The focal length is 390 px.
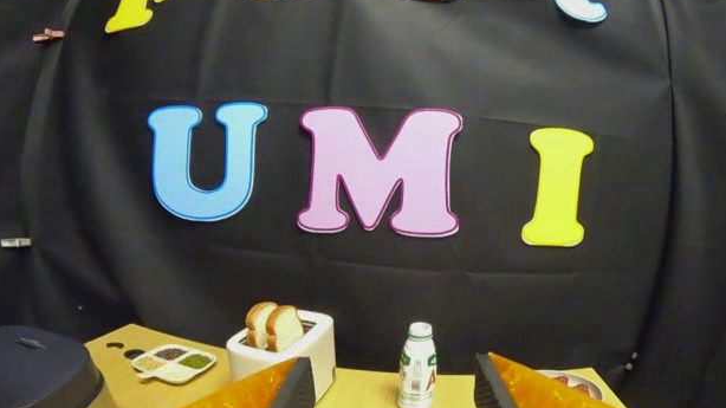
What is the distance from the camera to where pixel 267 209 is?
0.87 m

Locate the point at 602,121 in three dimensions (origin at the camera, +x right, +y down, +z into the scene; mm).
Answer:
(600, -235, 800)

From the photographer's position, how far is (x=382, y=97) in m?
0.85

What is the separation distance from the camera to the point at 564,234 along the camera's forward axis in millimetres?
810

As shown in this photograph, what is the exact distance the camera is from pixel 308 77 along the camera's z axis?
0.87m

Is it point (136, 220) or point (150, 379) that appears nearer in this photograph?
point (150, 379)

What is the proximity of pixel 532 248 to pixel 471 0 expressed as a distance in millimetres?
740

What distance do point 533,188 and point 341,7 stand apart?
71.0 centimetres

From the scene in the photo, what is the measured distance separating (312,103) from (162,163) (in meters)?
0.42

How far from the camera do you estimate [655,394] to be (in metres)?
0.68

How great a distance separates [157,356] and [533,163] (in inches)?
38.75

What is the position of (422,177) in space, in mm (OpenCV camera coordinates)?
(134, -66, 844)

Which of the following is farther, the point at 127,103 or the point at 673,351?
the point at 127,103

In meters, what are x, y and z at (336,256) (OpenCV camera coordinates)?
(-0.062, 0.135, 0.861)

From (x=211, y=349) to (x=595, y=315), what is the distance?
94.8 centimetres

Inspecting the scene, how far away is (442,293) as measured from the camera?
33.02 inches

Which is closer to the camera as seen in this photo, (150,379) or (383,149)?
(150,379)

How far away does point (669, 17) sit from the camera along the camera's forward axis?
0.76 m

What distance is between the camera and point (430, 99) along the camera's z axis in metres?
0.84

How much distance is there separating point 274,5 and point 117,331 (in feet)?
3.45

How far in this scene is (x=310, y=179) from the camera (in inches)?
34.08
